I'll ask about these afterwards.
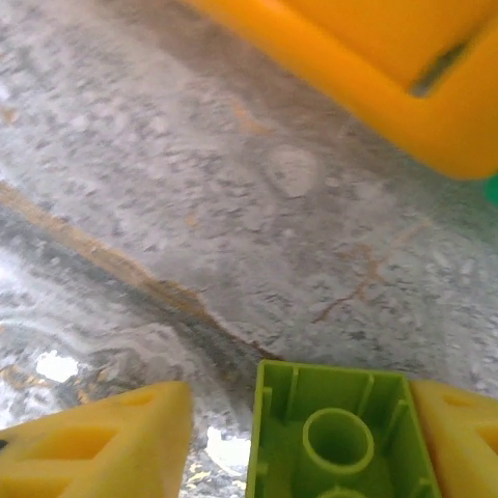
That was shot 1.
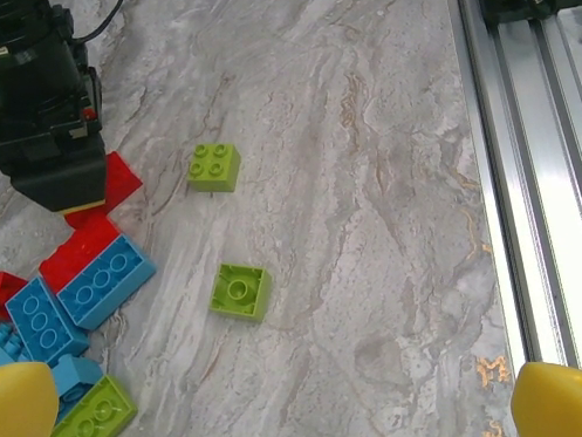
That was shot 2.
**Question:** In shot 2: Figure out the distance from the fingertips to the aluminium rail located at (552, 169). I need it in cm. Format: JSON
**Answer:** {"value_cm": 27.9}

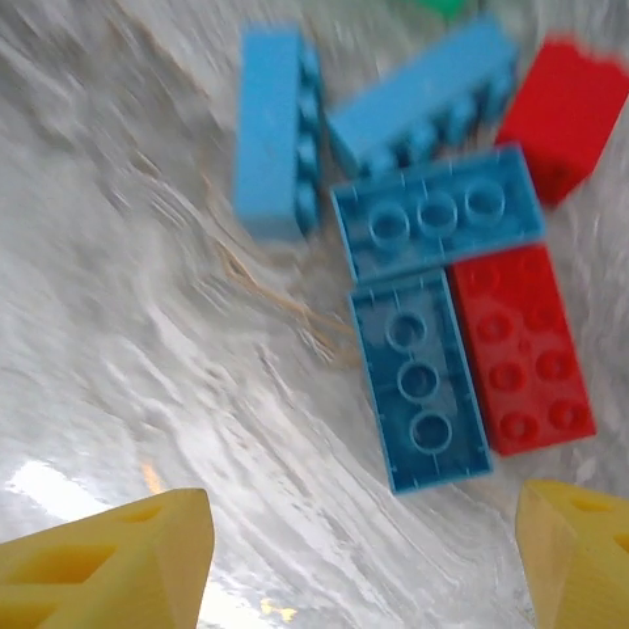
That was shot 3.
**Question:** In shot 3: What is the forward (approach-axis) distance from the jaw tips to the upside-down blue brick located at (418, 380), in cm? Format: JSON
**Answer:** {"value_cm": 6.7}

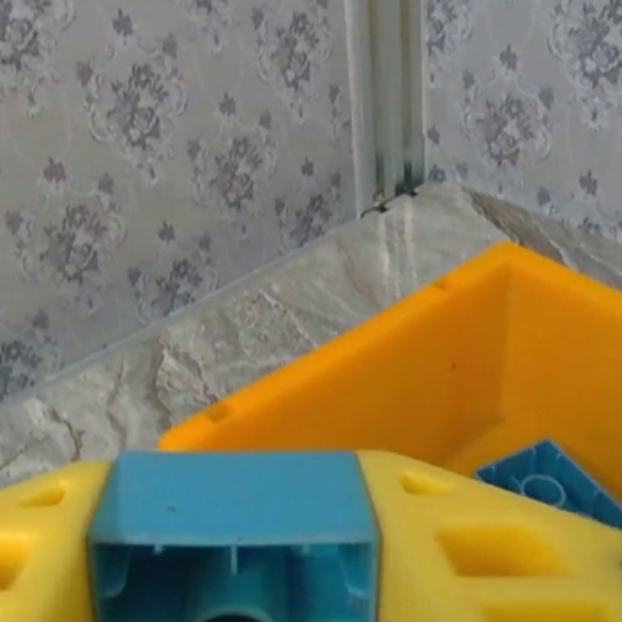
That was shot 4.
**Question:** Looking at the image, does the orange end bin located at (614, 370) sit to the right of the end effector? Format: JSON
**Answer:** {"value": true}

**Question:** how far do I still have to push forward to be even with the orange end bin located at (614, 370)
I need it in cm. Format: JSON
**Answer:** {"value_cm": 10.5}

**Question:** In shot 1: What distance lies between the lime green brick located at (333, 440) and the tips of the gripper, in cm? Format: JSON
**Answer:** {"value_cm": 1.5}

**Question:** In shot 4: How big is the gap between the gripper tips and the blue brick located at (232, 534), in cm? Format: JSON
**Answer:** {"value_cm": 2.0}

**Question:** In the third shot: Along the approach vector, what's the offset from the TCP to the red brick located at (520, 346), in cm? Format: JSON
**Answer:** {"value_cm": 7.3}

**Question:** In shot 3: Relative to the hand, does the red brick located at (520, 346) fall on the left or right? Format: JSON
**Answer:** {"value": "right"}

